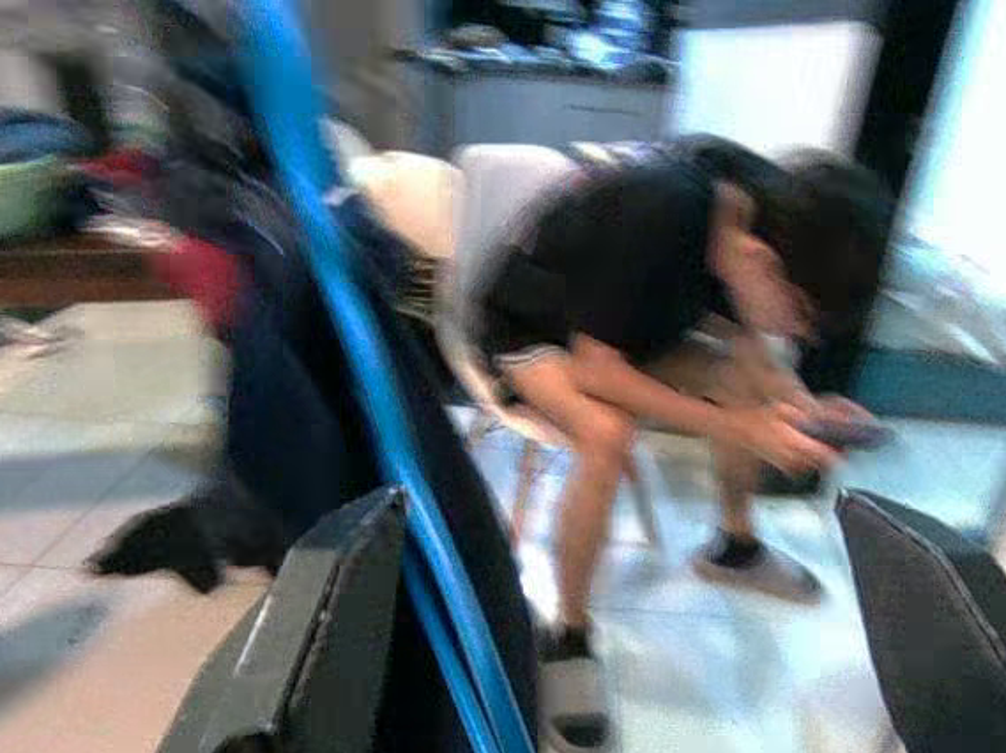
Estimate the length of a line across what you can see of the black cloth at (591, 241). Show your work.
Actual span ≈ 21.6 cm
Endpoints: (583, 181), (606, 344)
Apparent span = √((606 − 583)² + (344 − 181)²) = 165 px
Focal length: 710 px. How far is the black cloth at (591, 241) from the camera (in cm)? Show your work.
Depth = focal length × actual span ÷ apparent span = 710 × 21.6 ÷ 165 = 92.9 cm
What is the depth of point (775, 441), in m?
0.900
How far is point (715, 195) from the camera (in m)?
0.931
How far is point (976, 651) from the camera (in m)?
0.077
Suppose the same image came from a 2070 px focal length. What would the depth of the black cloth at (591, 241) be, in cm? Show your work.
Depth = focal length × actual span ÷ apparent span = 2070 × 21.6 ÷ 165 = 271.0 cm
